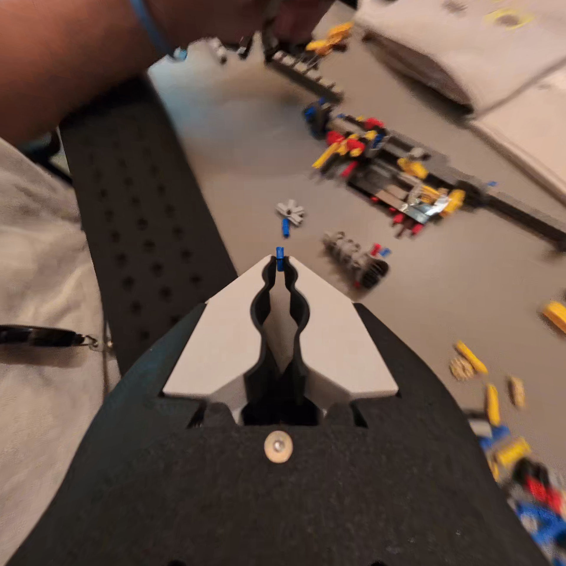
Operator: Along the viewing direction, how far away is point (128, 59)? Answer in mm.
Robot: 201 mm.
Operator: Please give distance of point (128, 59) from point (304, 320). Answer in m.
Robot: 0.267 m.
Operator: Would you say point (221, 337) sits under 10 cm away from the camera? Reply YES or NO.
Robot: YES.
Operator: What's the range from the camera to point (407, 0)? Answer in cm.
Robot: 24.5 cm.
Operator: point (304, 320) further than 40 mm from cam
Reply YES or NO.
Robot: YES.
